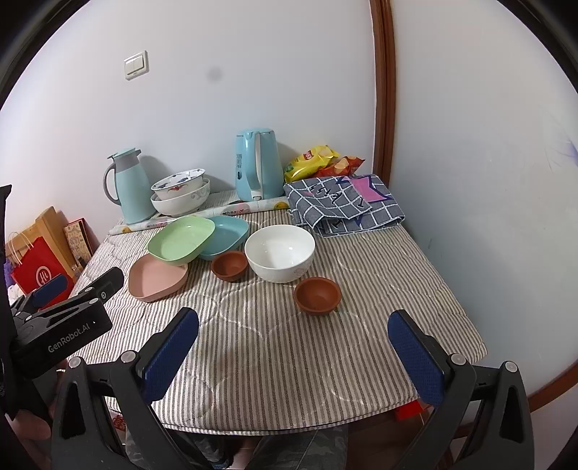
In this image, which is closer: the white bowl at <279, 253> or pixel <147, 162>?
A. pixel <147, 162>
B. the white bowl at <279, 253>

B.

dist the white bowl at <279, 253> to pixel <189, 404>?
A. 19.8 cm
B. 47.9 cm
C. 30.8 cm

C.

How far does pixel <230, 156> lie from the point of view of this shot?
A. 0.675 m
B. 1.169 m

A.

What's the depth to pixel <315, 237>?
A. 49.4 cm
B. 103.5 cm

A.

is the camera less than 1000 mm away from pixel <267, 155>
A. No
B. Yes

B.

